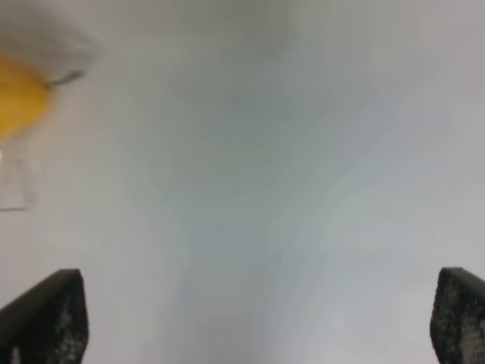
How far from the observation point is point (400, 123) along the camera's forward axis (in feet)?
0.868

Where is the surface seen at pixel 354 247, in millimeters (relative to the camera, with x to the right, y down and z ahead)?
(70, 38, 281)

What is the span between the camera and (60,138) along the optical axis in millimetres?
302

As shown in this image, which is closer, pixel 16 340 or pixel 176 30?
pixel 16 340

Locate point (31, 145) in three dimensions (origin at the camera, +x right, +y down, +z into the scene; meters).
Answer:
(-0.139, -0.026, 0.307)

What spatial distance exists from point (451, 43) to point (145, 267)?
229mm

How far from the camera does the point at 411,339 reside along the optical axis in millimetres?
286

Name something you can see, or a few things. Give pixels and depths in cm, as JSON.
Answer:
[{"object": "blurred yellow fruit", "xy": [20, 102], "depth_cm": 27.0}]

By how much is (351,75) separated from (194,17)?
9.8 cm

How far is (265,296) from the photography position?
0.296 m

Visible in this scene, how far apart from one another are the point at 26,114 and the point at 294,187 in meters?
0.169

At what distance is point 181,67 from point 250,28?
4.8cm

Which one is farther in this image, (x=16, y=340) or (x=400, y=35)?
(x=400, y=35)

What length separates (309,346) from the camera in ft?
0.974

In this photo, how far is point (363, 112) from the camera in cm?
26.7

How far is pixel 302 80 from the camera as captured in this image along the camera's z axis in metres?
0.269

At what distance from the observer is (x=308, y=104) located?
271 millimetres
